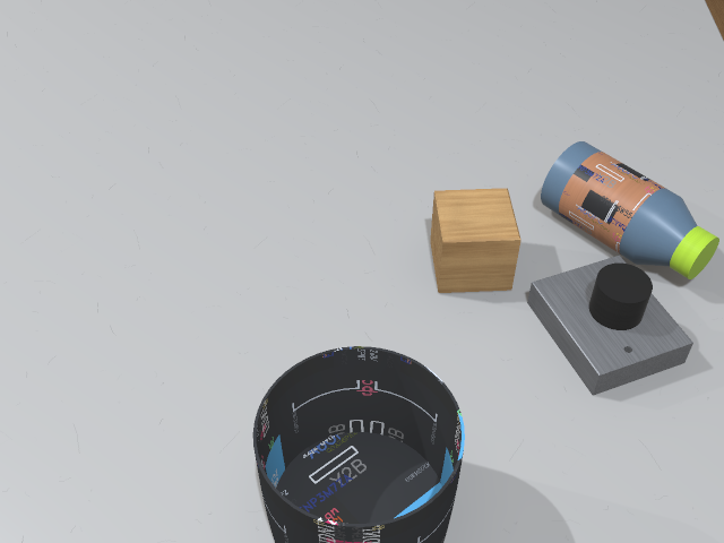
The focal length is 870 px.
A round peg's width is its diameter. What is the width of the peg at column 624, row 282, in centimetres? 3.1
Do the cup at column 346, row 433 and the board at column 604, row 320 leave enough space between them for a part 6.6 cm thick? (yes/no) Yes
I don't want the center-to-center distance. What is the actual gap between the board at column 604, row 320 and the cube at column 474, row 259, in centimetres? 1.3
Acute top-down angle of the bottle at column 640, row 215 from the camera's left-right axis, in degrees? 48
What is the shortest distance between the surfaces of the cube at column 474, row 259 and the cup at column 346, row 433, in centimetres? 11.0
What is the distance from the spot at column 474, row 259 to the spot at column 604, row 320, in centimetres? 8.2
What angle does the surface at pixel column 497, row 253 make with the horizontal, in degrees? 90
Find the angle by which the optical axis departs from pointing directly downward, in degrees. 44
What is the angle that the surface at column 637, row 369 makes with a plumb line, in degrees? 0
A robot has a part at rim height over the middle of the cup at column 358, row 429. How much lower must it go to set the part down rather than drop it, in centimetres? 6.8
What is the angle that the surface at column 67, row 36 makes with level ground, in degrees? 0
